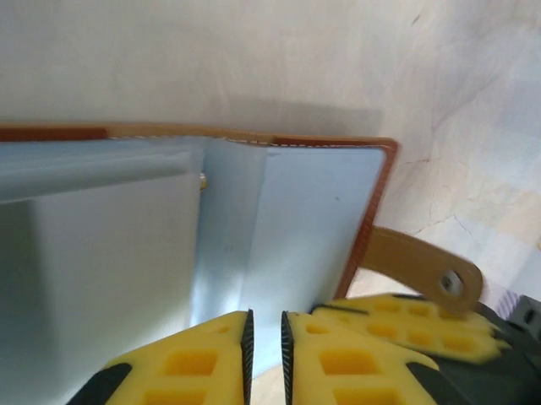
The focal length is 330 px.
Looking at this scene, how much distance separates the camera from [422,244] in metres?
0.132

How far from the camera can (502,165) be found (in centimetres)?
25.4

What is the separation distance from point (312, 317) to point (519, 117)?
9.44 inches

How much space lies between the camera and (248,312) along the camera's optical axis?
88mm

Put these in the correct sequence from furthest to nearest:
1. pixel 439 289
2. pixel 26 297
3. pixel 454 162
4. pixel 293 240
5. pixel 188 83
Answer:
1. pixel 454 162
2. pixel 439 289
3. pixel 293 240
4. pixel 188 83
5. pixel 26 297

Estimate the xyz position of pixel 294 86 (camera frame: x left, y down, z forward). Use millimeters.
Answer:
(-9, -36, 102)

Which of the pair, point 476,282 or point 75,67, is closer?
point 75,67

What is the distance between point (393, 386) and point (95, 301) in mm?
61

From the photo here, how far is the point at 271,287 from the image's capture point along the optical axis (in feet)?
0.358

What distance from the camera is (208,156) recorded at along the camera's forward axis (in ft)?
0.266

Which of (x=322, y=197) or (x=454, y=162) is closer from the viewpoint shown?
(x=322, y=197)

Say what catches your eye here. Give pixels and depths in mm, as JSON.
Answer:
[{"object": "opened card holder", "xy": [304, 219], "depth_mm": 105}]

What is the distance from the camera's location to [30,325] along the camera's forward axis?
6.4cm

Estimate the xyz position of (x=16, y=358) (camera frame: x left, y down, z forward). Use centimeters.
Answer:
(5.0, 3.1, 6.6)

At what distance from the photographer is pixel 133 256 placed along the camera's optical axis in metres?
0.073

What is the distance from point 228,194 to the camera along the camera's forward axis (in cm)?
8.6

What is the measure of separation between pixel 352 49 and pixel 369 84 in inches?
0.68

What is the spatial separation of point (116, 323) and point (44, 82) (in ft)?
0.178
